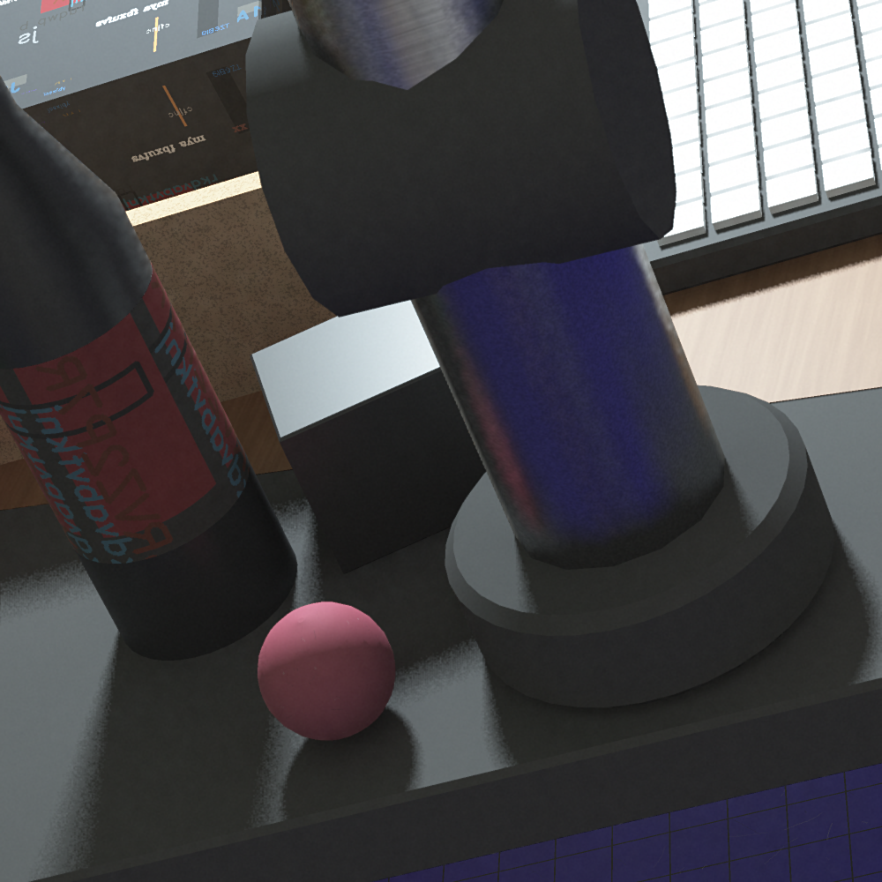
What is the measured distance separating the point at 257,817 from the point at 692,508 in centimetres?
15.2

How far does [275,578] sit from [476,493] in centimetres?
8.3

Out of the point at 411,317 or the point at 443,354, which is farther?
the point at 411,317

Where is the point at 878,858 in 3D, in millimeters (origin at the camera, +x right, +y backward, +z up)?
(261, -1849, -249)

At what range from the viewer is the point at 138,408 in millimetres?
902

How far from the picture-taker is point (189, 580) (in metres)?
0.934

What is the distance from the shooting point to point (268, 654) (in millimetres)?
877

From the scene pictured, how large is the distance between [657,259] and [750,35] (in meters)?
0.134

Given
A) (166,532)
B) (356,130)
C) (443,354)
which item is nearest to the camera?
(356,130)

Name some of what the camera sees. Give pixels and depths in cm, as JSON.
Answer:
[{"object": "cube", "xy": [369, 430], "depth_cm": 93.1}]

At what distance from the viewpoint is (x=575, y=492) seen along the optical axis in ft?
2.750

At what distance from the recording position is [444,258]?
0.789 meters

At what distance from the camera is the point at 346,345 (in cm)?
95.5

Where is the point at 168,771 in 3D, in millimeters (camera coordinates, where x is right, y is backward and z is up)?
(-80, -909, -97)

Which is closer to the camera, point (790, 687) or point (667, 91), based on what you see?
point (790, 687)

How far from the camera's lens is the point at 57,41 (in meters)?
1.149

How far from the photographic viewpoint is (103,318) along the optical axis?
0.887 meters

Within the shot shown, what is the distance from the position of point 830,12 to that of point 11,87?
300 millimetres
